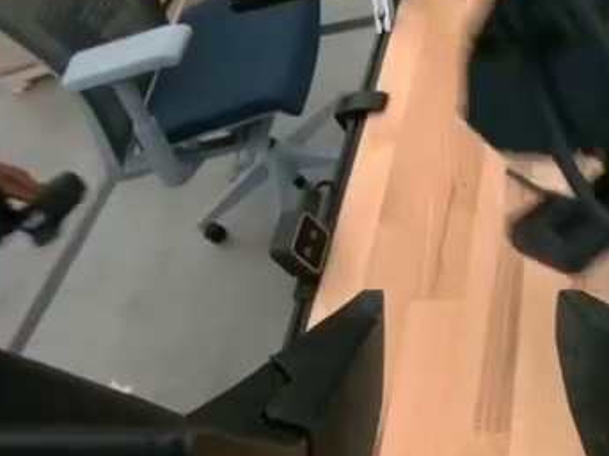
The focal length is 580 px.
Relative to the camera, the surface at <427, 254> sits at a depth of 0.5 m.
Of the surface at <251, 55> and the surface at <503, 435>, the one farther from the camera is the surface at <251, 55>.
The surface at <174, 396> lies at roughly 1.6 m from the camera.
